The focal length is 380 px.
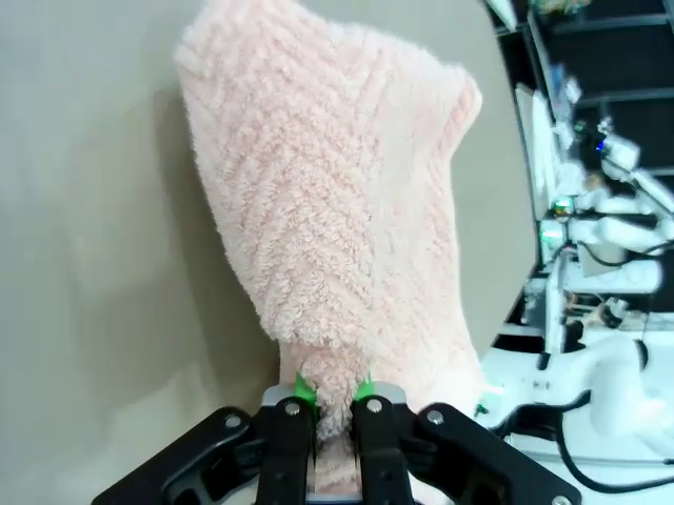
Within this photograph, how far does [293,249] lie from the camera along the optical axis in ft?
0.385

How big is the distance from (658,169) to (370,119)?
182.48 inches

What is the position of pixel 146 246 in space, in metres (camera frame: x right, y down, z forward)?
(-0.079, -0.005, 0.146)

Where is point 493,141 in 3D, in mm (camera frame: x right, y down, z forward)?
(254, -190, 565)

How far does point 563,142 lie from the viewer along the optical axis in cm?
323.4

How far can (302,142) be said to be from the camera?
11.5cm

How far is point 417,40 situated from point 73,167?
365mm

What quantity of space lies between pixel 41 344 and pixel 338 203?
120 millimetres

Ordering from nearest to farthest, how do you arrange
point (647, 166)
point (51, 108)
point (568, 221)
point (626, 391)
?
point (51, 108), point (626, 391), point (568, 221), point (647, 166)

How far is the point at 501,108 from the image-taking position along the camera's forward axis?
645 millimetres

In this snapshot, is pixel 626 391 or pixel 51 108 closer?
pixel 51 108

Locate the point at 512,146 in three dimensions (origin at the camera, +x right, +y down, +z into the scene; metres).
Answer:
(0.347, -0.221, 0.680)

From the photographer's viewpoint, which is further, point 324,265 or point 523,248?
point 523,248

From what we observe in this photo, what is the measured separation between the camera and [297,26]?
109mm

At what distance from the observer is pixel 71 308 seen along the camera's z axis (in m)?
0.118

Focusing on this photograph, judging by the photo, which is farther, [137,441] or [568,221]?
[568,221]

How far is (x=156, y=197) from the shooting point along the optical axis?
14.9cm

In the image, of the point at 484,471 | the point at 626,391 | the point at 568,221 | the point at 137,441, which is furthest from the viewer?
the point at 568,221

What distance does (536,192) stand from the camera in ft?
4.833

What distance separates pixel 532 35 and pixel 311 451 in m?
4.180

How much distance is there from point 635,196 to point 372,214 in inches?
104.67

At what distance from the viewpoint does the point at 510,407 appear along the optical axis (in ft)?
2.396

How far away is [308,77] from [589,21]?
4642 millimetres
